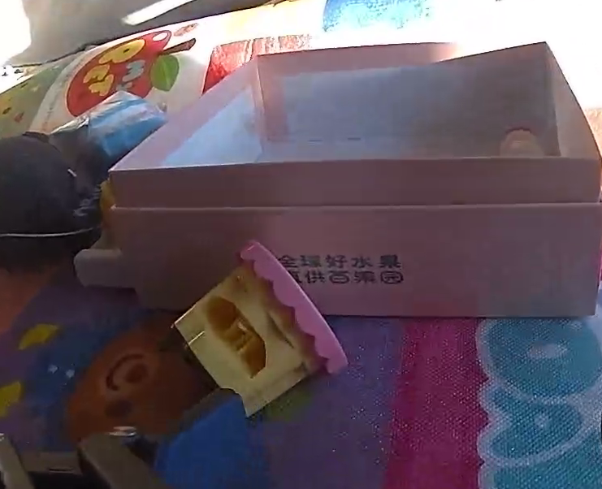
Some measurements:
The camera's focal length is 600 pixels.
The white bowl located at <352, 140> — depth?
not in the image
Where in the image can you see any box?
<438, 266>
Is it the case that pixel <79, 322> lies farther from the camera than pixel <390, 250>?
yes
